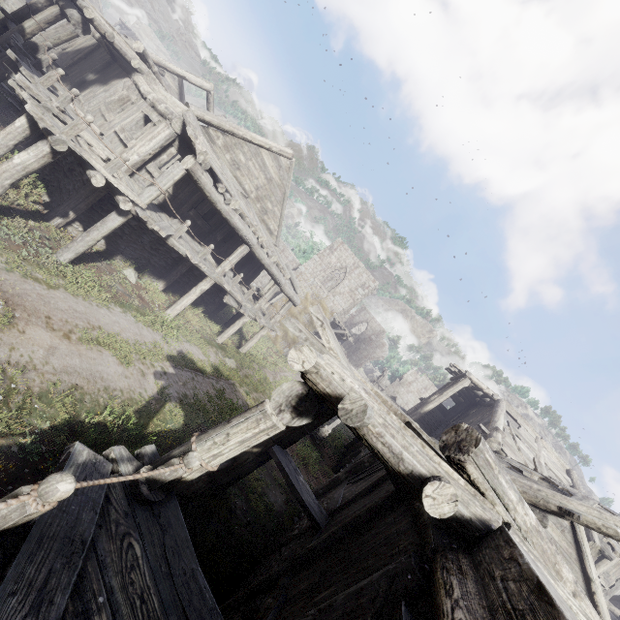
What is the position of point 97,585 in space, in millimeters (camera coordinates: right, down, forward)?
(-1838, 2382, 2680)

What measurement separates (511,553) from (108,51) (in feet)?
69.7

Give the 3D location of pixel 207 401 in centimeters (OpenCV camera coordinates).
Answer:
(-369, 330, 1118)

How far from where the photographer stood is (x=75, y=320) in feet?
25.4

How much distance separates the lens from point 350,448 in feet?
79.4

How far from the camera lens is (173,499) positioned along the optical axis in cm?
398

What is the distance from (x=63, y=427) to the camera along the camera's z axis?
5.73 m

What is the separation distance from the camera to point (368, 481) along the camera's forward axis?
877 cm

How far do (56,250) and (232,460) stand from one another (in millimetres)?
8640

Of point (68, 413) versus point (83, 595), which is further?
point (68, 413)

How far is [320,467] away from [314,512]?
10.5 meters

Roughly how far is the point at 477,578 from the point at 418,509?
5.66 feet

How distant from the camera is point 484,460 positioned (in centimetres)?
314

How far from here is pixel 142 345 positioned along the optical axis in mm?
9836

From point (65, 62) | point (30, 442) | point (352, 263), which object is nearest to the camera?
point (30, 442)

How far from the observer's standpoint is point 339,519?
645 cm

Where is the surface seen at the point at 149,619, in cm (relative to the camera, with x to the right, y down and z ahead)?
(-147, 285, 285)

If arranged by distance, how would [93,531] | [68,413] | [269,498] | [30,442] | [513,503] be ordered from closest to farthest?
[93,531], [513,503], [30,442], [68,413], [269,498]

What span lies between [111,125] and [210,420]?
11503mm

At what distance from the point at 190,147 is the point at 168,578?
41.1 ft

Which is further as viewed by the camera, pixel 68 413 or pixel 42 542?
pixel 68 413

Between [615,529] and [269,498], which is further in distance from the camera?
[269,498]

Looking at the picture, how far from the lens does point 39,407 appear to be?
557 cm
